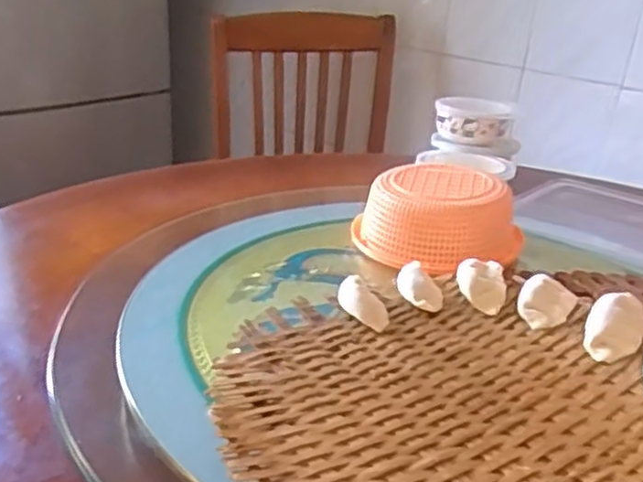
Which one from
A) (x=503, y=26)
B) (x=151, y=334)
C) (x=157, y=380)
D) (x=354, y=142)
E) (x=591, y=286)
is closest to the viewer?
(x=157, y=380)

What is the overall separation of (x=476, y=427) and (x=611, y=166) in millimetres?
1106

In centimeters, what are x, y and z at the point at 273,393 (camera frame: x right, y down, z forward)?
(-3.3, 10.4, 46.2)

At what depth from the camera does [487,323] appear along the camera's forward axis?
594 mm

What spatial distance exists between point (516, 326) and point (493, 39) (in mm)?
1121

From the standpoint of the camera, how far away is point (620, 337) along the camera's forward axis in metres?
0.562

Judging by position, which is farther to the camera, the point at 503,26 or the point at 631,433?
the point at 503,26

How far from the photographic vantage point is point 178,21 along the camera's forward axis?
198.5cm

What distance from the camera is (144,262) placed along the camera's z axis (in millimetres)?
681

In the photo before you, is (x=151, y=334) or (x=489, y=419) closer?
(x=489, y=419)

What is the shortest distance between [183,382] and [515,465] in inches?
9.47

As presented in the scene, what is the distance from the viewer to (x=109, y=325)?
571mm

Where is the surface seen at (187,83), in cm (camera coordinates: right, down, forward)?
(-39.8, -45.5, 204.7)

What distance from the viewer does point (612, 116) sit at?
4.701 ft

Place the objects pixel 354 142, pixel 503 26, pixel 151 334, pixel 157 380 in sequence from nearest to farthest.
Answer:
pixel 157 380, pixel 151 334, pixel 503 26, pixel 354 142

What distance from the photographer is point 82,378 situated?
0.498 metres

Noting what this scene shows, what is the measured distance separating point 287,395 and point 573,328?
0.256 meters

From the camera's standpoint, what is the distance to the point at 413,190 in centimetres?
72.8

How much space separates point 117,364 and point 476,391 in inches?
10.72

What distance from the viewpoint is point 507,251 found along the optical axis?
72.5cm

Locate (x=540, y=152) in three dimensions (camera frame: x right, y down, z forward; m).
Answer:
(0.446, -0.177, 1.528)

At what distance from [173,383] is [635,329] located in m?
0.362

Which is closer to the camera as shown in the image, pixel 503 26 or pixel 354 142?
pixel 503 26
